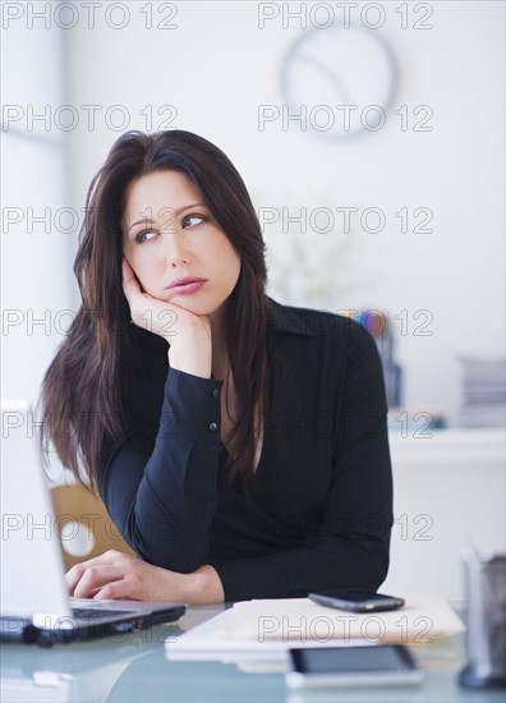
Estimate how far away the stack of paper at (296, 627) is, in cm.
216.0
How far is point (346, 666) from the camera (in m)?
2.056
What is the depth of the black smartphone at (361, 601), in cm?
225.7
